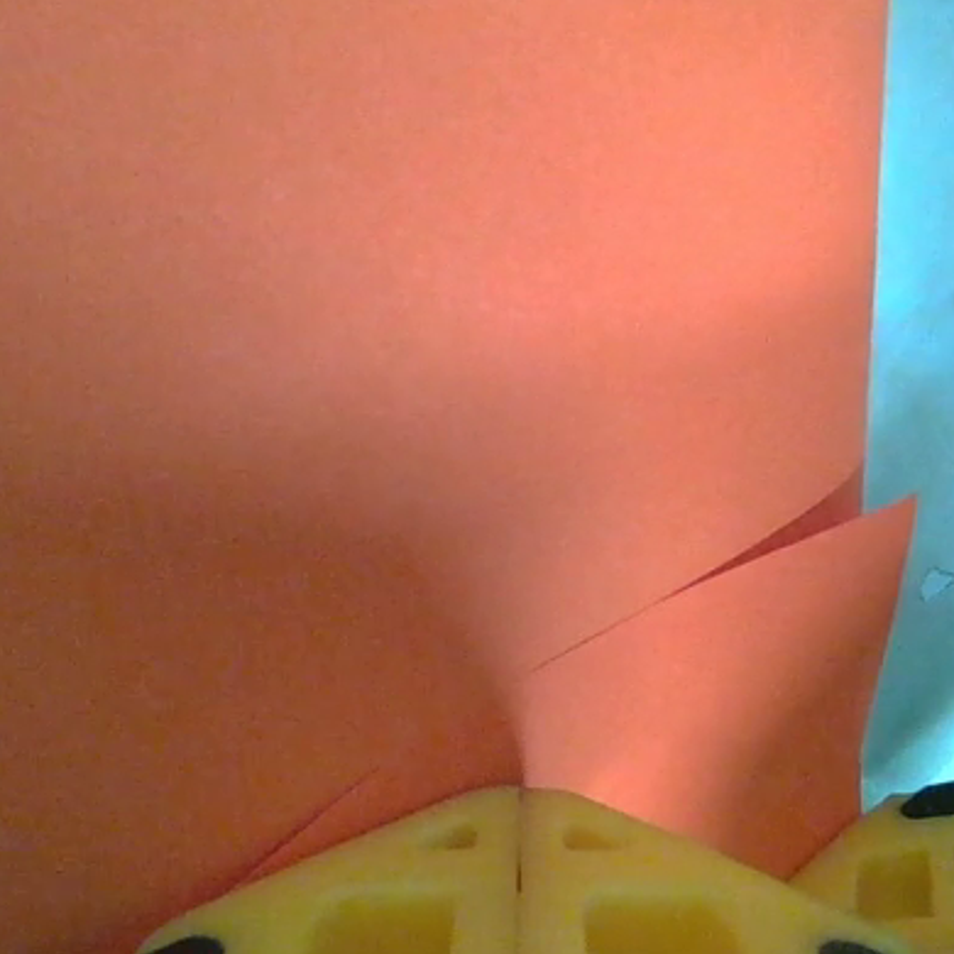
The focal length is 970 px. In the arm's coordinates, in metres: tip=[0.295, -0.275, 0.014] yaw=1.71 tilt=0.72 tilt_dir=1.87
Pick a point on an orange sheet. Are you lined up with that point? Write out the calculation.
Orange sheet: pixel (294, 306)
Going straight down, the gripper lands at: (508, 831)
Error right in the picture ≈ -0.020 m
Error up in the picture ≈ 0.053 m
Picture right, in the arm's axes = (cos(yaw), sin(yaw)) = (cos(1.71), sin(1.71)) = (-0.139, 0.990)
Picture up, in the arm's axes = (-sin(yaw), cos(yaw)) = (-0.990, -0.139)
Move = error right × picture right + error up × picture up = -0.020 × (-0.139, 0.990) + 0.053 × (-0.990, -0.139) = (-0.050, -0.027) m
New position = tip + move = (0.295, -0.275) + (-0.050, -0.027) = (0.245, -0.302) m
Distance to move = √((-0.050)² + (-0.027)²) = 0.057 m
Lined up (within 0.02 m)? 0.057 ≥ 0.02, so no
